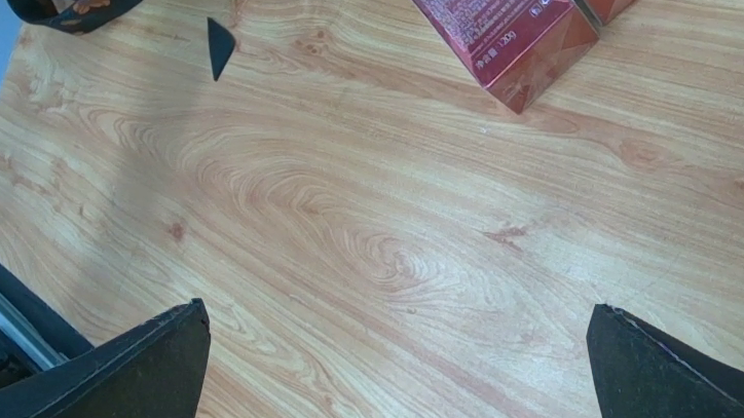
From the end effector fingertips to the carton located at (513, 26) it is 20.8 cm.
